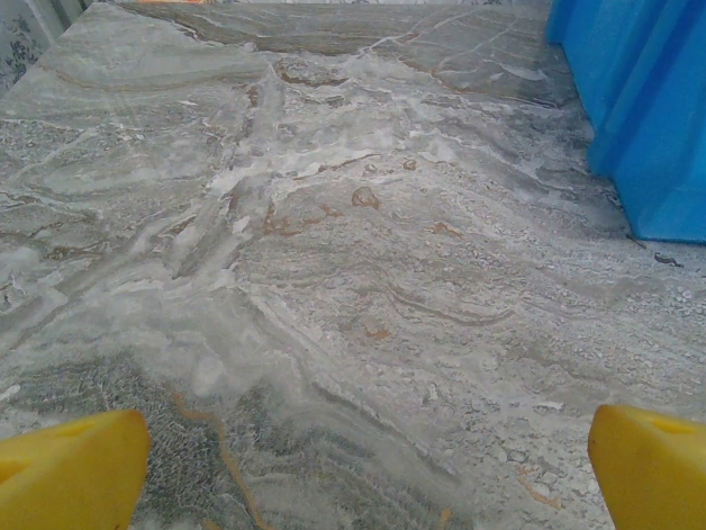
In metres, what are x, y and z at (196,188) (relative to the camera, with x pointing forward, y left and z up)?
(0.226, 0.080, 0.039)

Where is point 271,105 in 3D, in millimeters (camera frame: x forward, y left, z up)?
(270, 50, 98)

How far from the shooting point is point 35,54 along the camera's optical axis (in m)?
0.371

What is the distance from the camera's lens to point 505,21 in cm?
32.8

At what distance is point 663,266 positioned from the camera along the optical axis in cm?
18.9

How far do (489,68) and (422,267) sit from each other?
175 millimetres

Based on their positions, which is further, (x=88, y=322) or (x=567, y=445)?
(x=88, y=322)

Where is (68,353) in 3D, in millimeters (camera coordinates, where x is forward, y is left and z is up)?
(172, 111, -35)

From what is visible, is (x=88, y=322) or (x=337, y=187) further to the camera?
(x=337, y=187)

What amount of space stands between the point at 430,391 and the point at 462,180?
0.374 ft

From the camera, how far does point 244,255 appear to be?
199mm

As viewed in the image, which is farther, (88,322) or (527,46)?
(527,46)

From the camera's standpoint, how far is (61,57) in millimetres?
313

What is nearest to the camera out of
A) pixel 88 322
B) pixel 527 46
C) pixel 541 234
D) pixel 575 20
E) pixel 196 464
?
pixel 196 464

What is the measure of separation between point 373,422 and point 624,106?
169 millimetres

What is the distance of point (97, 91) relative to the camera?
28.5 cm

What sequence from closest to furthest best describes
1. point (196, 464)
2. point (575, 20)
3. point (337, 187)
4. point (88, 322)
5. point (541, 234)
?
point (196, 464)
point (88, 322)
point (541, 234)
point (337, 187)
point (575, 20)

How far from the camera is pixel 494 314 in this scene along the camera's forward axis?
17.7 centimetres

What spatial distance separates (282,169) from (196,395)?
124mm

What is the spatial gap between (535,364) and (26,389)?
190mm

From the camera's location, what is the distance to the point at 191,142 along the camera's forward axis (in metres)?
0.250

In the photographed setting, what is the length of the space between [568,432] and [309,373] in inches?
3.65

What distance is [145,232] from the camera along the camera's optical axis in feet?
0.687
